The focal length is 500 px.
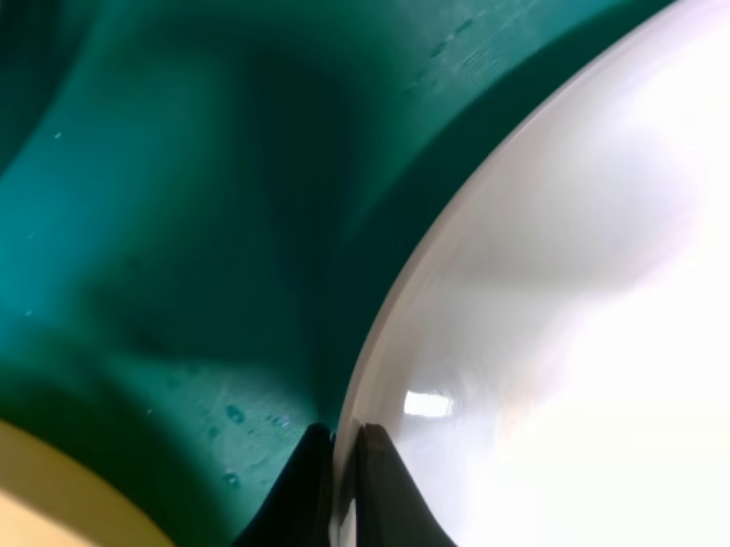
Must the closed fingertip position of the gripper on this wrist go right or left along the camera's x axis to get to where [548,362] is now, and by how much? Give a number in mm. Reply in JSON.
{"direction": "right", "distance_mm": 40}

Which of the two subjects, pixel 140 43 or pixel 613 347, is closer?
pixel 140 43

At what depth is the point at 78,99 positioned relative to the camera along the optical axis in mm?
76

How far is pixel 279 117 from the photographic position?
79mm

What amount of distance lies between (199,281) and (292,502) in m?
0.042

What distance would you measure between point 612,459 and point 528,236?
2.10 inches

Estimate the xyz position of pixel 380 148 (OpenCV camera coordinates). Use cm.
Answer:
(0.3, -2.1, 8.2)

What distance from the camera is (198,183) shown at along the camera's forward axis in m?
0.082

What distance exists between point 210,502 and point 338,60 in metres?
0.093

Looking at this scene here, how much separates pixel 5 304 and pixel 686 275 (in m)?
0.125

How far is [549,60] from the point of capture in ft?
0.258

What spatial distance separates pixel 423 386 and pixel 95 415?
0.066 metres

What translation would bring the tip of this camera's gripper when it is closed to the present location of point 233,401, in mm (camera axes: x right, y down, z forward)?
(-21, -8, 2)

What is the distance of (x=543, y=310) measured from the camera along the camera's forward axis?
3.66 inches

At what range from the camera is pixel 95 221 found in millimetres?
83

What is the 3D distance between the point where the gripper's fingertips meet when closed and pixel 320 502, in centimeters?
3.0

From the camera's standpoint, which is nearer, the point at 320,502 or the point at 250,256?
the point at 320,502

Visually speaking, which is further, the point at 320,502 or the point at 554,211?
the point at 554,211

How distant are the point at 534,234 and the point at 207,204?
5.7 cm

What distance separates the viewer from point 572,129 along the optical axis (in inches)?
3.25

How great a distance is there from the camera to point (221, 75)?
76 millimetres

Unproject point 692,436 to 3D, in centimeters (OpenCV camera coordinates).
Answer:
(6.7, 3.4, 10.3)

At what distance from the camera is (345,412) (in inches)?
3.90

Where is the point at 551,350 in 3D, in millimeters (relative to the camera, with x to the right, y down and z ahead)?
(36, 15, 96)
